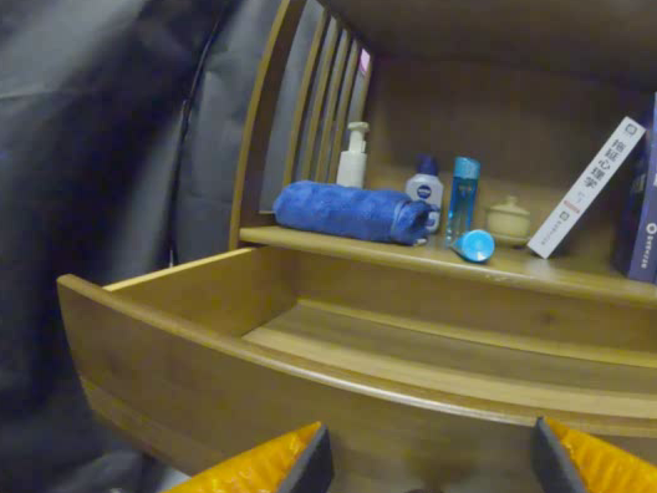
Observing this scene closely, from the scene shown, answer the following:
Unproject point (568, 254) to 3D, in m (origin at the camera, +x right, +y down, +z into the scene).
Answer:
(0.367, 0.010, 0.552)

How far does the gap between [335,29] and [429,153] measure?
0.984ft

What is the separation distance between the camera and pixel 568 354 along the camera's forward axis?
1.288 ft

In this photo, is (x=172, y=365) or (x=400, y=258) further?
(x=400, y=258)

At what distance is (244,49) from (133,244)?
0.506 meters

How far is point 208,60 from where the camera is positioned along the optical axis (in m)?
0.784

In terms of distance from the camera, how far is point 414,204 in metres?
0.459

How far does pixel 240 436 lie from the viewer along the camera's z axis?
17.5 cm

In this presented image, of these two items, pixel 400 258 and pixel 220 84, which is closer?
pixel 400 258

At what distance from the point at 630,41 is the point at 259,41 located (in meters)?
0.701

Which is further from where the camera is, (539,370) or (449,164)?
(449,164)

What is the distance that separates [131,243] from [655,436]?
0.848 m

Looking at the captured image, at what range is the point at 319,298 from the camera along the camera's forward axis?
20.65 inches

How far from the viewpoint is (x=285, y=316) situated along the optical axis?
0.501 meters

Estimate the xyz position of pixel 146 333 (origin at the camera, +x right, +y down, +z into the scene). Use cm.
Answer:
(-9.7, 4.7, 19.1)

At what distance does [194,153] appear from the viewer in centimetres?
79.8

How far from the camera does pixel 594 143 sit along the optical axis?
56.1cm

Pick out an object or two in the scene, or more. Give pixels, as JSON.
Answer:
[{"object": "countertop", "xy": [493, 263]}]
